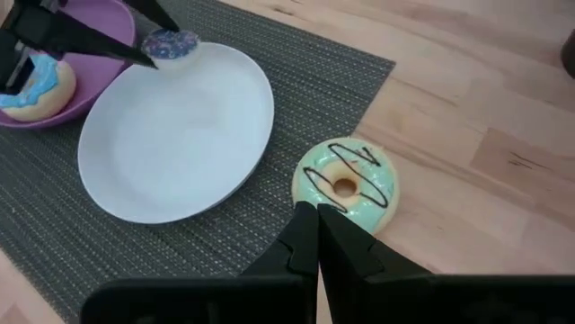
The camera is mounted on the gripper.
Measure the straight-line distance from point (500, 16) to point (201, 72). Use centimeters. Approximately 31.3 centimeters.
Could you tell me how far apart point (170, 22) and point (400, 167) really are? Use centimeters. They're about 23.1 centimeters apart.
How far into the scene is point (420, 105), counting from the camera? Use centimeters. 26.9 centimeters or so.
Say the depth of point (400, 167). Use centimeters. 24.9 centimeters, roughly.
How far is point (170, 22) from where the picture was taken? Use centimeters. About 24.7 centimeters.
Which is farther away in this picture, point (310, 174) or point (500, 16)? Point (500, 16).
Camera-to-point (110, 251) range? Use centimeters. Roughly 26.1 centimeters from the viewpoint.
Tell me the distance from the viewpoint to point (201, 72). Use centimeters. The depth is 31.6 centimeters.
